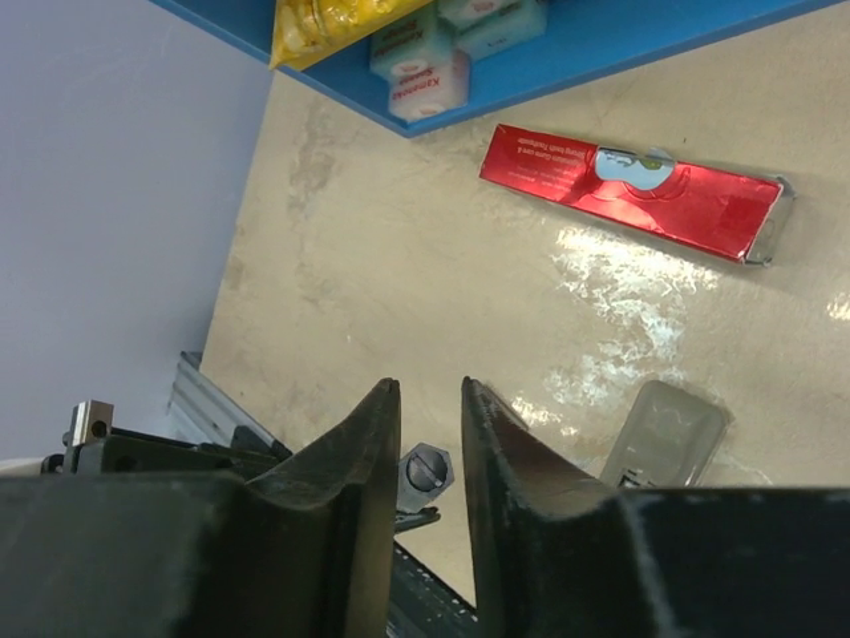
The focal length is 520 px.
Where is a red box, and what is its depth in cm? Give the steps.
Pixel: (631, 193)
Opposite edges: (482, 166), (783, 225)
Apparent size = √((783 − 482)² + (225 − 166)²) = 307 px
Actual size ≈ 18.7 cm
Depth = focal length × actual size / apparent size = 520 × 18.7 / 307 = 31.7 cm
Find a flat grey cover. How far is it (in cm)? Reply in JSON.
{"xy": [664, 428], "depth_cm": 29.8}
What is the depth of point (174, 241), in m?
0.67
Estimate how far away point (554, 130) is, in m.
0.39
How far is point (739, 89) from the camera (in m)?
0.31
